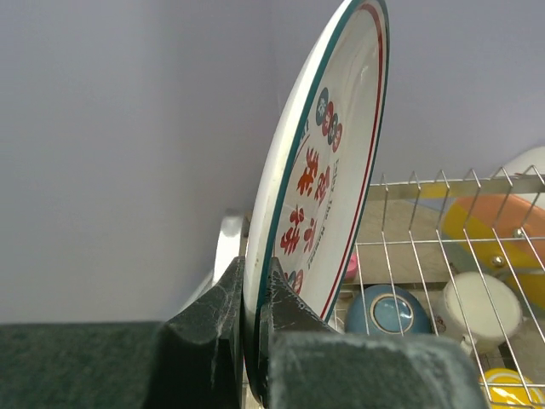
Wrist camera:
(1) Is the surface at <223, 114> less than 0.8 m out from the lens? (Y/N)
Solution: Y
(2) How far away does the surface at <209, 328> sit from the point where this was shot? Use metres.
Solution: 0.071 m
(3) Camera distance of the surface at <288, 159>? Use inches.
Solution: 3.6 in
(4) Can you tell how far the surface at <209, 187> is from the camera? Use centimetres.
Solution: 68.8 cm
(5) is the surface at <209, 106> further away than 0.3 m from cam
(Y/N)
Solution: Y
